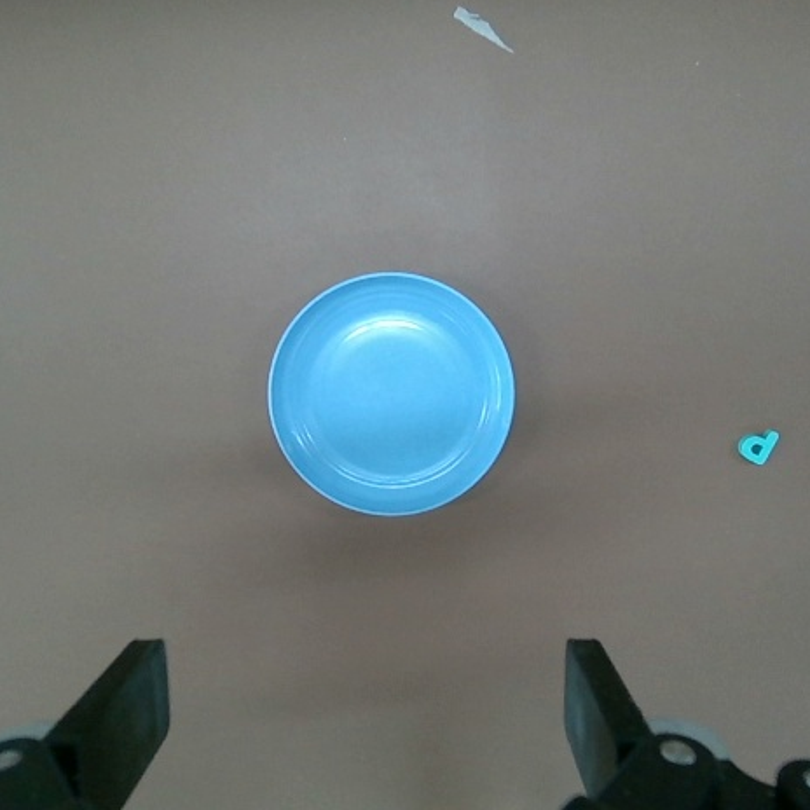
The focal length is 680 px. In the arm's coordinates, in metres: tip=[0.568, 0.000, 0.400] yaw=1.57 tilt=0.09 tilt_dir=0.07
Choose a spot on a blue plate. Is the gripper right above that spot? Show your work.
Blue plate: at (391, 374)
Where the gripper would land: (394, 386)
Gap right in the image ≈ -0.002 m
Gap up in the image ≈ 0.009 m
Image right, in the arm's axes = (cos(yaw), sin(yaw)) = (cos(1.57), sin(1.57)) = (0.001, 1.000)
Image up, in the arm's axes = (-sin(yaw), cos(yaw)) = (-1.000, 0.001)
Move = gap right × image right + gap up × image up = -0.002 × (0.001, 1.000) + 0.009 × (-1.000, 0.001) = (-0.009, -0.002) m
Target = tip + move = (0.568, 0.000) + (-0.009, -0.002) = (0.559, -0.002) m
Distance to move = √((-0.009)² + (-0.002)²) = 0.009 m
Lined up (within 0.02 m)? 0.009 < 0.02, so yes
